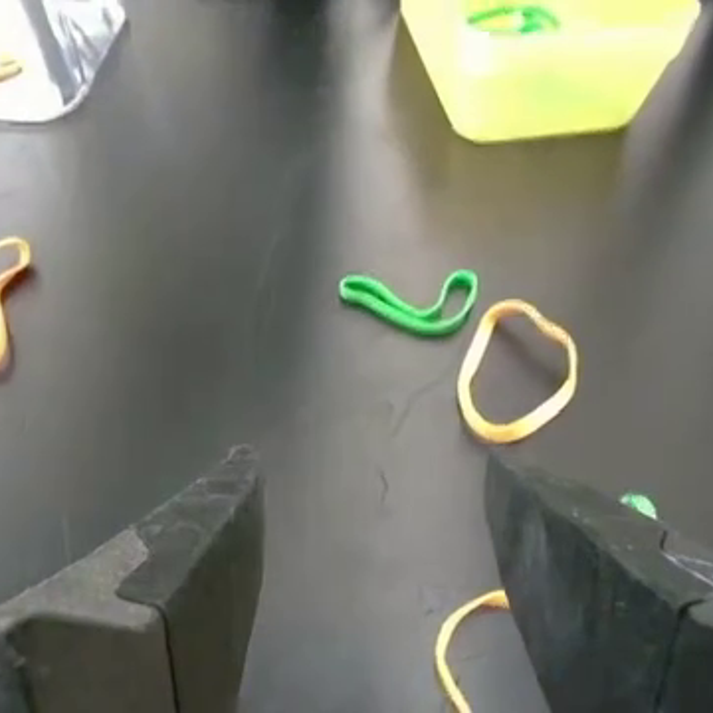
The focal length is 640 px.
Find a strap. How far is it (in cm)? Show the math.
Position in the image: (494, 432)
Endpoints: (471, 345), (560, 411)
Span in pixels = √((560 − 471)² + (411 − 345)²) = 111 px
Actual span ≈ 4.6 cm
Depth = focal length × actual span ÷ span in pixels = 640 × 4.6 ÷ 111 = 26.5 cm
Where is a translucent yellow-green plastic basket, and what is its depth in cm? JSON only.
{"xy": [555, 80], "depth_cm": 33.9}
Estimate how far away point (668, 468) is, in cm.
25.2
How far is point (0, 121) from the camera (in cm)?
39.0
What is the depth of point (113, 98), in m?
0.402
